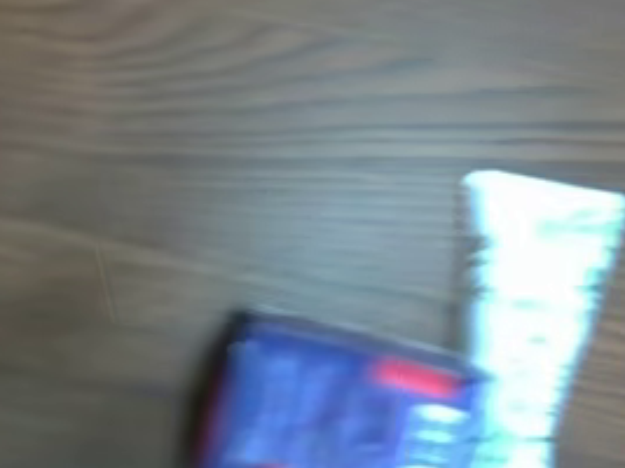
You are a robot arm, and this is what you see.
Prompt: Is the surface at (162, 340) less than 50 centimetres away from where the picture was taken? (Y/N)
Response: Y

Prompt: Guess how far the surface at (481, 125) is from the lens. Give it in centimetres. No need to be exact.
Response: 41 centimetres

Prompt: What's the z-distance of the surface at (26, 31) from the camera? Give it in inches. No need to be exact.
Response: 15 inches

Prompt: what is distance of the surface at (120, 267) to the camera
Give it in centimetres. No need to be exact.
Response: 39 centimetres

